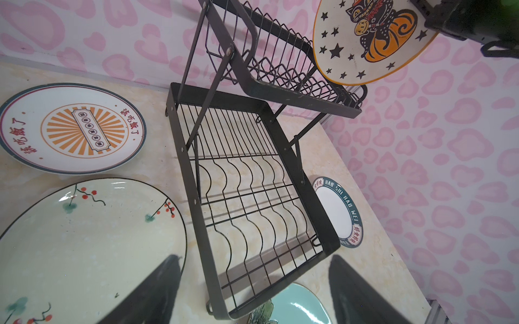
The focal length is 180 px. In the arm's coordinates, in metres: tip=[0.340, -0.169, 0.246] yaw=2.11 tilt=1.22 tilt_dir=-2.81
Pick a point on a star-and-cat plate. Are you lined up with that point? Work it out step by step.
Star-and-cat plate: at (365, 42)
Spot straight below the gripper: (165, 304)
Error right in the picture ≈ 0.174 m
Error up in the picture ≈ 0.325 m
Picture right, in the arm's axes = (cos(yaw), sin(yaw)) = (cos(2.11), sin(2.11)) = (-0.513, 0.858)
Picture up, in the arm's axes = (-sin(yaw), cos(yaw)) = (-0.858, -0.513)
Move = error right × picture right + error up × picture up = 0.174 × (-0.513, 0.858) + 0.325 × (-0.858, -0.513) = (-0.368, -0.017) m
New position = tip + move = (0.340, -0.169) + (-0.368, -0.017) = (-0.028, -0.186) m
Distance to move = √((-0.368)² + (-0.017)²) = 0.368 m
Lined up (within 0.02 m)? 0.368 ≥ 0.02, so no
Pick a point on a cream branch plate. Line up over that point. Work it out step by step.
Cream branch plate: at (84, 238)
Spot straight below the gripper: (165, 304)
Error right in the picture ≈ -0.122 m
Error up in the picture ≈ 0.063 m
Picture right, in the arm's axes = (cos(yaw), sin(yaw)) = (cos(2.11), sin(2.11)) = (-0.513, 0.858)
Picture up, in the arm's axes = (-sin(yaw), cos(yaw)) = (-0.858, -0.513)
Move = error right × picture right + error up × picture up = -0.122 × (-0.513, 0.858) + 0.063 × (-0.858, -0.513) = (0.009, -0.137) m
New position = tip + move = (0.340, -0.169) + (0.009, -0.137) = (0.349, -0.306) m
Distance to move = √(0.009² + (-0.137)²) = 0.137 m
Lined up before the move (within 0.02 m)? 0.137 ≥ 0.02, so no
